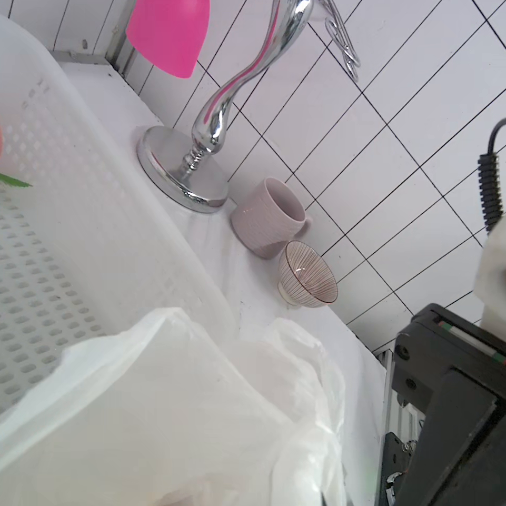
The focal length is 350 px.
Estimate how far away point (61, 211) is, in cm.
34.4
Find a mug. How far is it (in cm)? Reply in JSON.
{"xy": [270, 220], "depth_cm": 54.6}
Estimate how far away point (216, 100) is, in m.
0.496
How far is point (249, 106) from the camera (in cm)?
60.6
